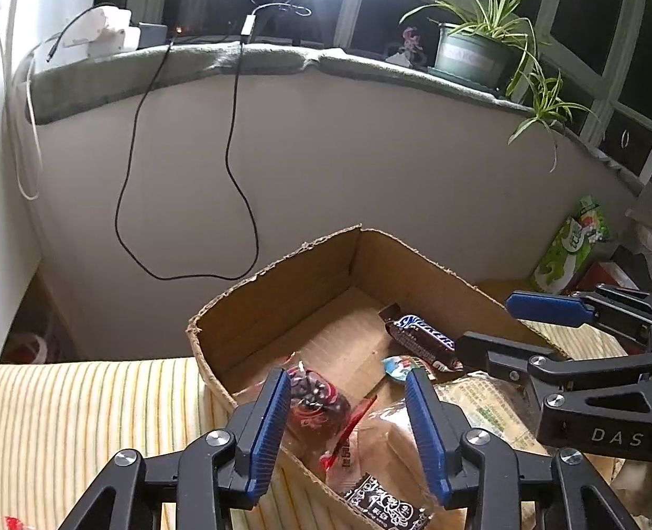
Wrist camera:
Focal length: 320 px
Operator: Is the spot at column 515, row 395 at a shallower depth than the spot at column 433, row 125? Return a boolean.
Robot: true
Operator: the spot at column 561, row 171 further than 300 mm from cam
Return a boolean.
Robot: true
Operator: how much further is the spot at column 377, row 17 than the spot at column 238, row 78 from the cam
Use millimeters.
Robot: 544 mm
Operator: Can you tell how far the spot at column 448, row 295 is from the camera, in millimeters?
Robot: 233 mm
